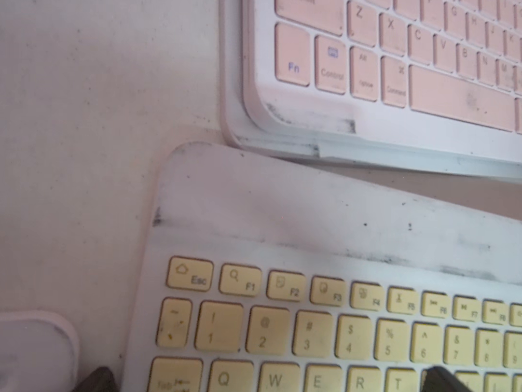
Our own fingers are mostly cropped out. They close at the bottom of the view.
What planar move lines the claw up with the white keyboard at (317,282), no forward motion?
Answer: 17 mm to the right / 12 mm up
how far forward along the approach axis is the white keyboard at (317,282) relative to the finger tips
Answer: 29 mm
